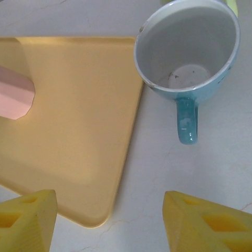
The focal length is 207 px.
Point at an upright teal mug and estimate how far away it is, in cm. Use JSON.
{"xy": [187, 47], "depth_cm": 22.4}
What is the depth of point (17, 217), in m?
0.069
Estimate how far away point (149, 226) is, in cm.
25.1
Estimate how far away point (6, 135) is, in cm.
37.8
